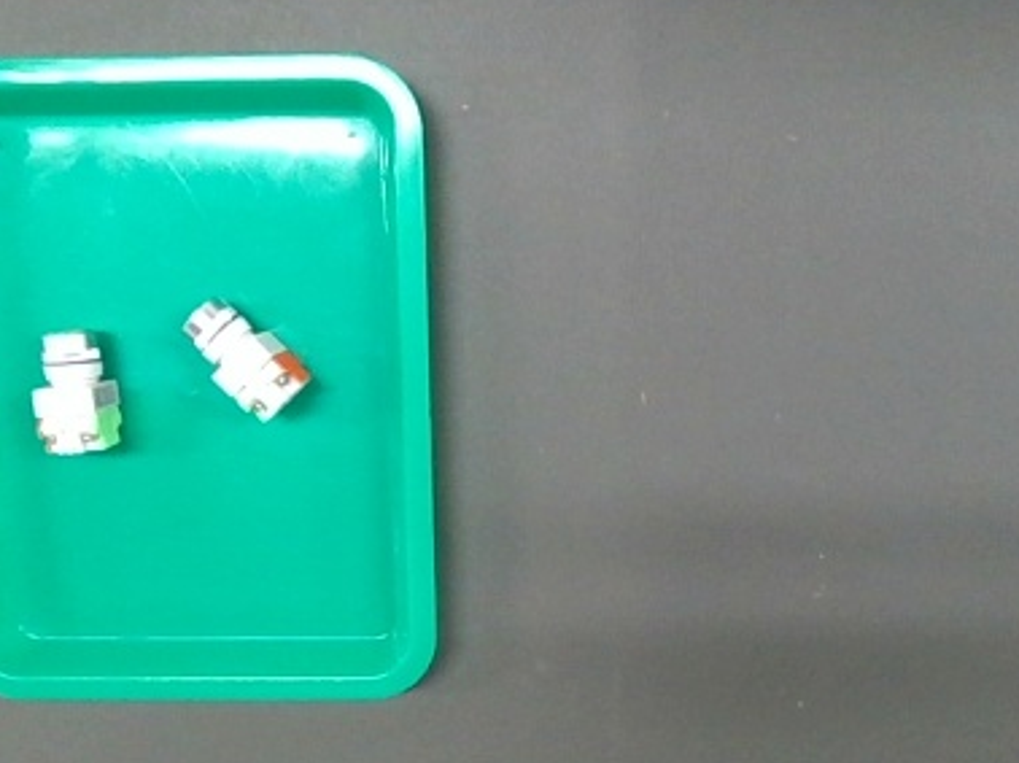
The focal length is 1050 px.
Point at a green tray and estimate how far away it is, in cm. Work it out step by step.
Pixel: (225, 559)
Endpoints: (154, 60), (172, 696)
Size in the image = sqrt((172 - 154)**2 + (696 - 60)**2) = 636 px
Real size ~ 33.1 cm
Distance from the camera = focal length * real size / size in the image = 1050 * 33.1 / 636 = 54.6 cm
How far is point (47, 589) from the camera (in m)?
0.58
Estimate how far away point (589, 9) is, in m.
0.52
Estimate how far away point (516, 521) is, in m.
0.57
